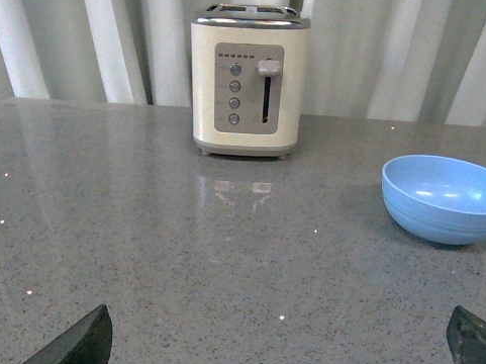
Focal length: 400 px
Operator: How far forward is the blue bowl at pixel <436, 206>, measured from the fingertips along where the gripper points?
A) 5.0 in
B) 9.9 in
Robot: B
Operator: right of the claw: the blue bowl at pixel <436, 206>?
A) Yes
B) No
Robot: A
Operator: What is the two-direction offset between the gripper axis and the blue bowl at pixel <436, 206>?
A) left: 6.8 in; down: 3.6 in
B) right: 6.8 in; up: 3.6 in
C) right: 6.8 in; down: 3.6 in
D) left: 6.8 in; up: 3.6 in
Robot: C
